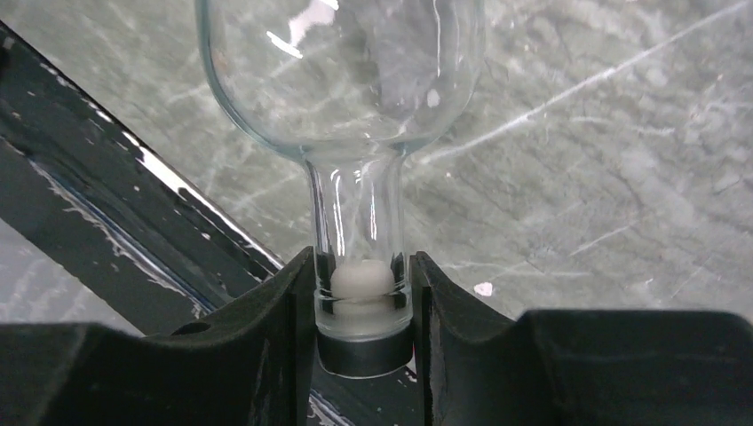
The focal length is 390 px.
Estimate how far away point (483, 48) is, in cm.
18.6
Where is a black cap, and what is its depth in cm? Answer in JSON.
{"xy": [356, 359], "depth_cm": 11.2}
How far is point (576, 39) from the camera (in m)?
0.178
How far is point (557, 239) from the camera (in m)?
0.205
